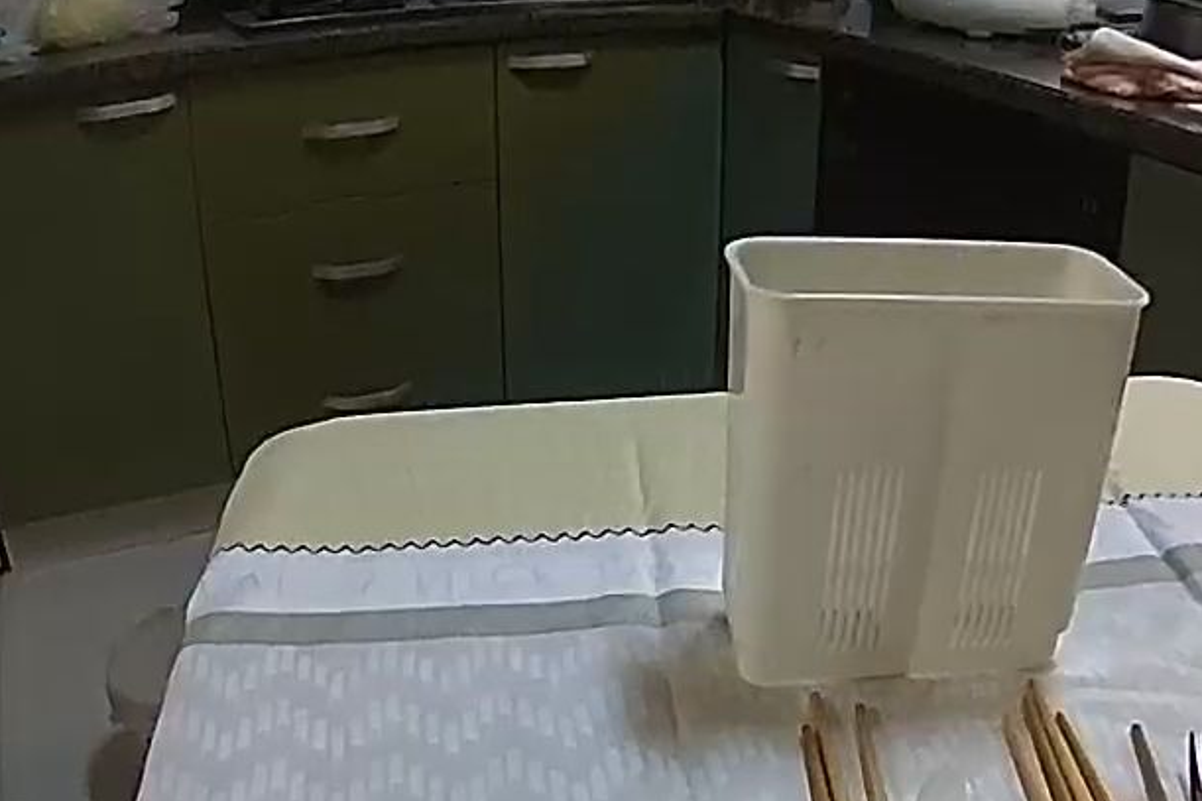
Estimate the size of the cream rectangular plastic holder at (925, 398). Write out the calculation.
Actual size ≈ 16.7 cm
Edge pixels: (933, 675), (936, 240)
Size in pixels = √((936 - 933)² + (675 - 240)²) = 435 px
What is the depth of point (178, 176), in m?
1.666
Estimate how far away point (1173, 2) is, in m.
1.349
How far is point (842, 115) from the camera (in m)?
1.648
